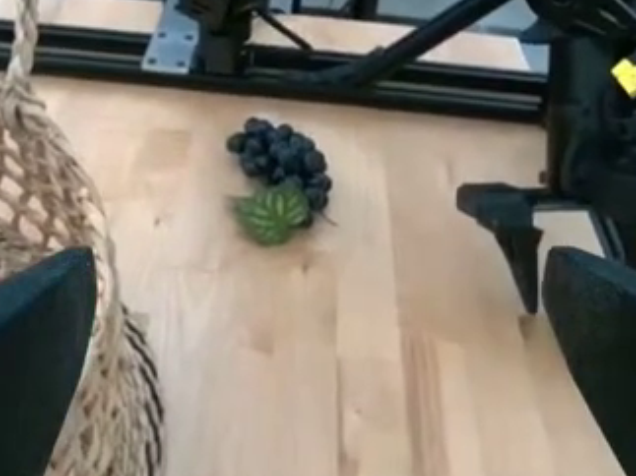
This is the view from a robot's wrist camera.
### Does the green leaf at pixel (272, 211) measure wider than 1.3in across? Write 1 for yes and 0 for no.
1

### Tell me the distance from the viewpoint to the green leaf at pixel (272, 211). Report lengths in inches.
Roughly 20.3in.

